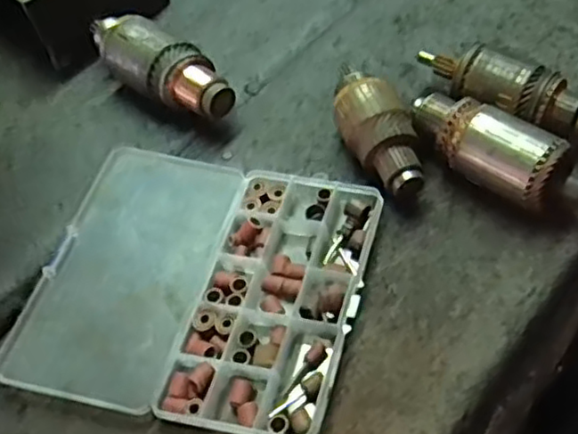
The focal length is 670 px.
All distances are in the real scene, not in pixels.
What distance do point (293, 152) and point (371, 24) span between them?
0.518 feet

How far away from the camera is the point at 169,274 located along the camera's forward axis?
45.7 centimetres

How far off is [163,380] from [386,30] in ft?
1.101

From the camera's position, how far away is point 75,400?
0.422m

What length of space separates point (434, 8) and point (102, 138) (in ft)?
0.976

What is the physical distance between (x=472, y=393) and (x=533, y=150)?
0.155 metres

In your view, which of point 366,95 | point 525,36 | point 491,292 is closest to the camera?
point 491,292

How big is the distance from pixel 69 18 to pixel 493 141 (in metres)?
0.355

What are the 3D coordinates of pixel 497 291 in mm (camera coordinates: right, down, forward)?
(132, 47, 409)

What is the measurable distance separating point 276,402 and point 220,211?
0.466 ft

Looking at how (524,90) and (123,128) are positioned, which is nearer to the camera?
(524,90)

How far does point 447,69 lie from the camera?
490mm

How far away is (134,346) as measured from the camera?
1.416 feet

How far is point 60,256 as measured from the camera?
467mm

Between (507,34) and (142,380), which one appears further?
(507,34)

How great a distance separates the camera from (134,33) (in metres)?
0.523

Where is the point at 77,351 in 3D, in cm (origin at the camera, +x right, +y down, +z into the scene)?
(-12.4, 8.1, 43.7)

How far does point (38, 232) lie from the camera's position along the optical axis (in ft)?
1.634

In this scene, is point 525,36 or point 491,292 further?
point 525,36

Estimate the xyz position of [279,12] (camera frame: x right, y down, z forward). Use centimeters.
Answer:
(-0.6, -18.1, 59.8)

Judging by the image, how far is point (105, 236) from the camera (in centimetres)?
47.4

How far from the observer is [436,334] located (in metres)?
0.402

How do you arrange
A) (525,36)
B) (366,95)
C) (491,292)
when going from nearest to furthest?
(491,292) < (366,95) < (525,36)
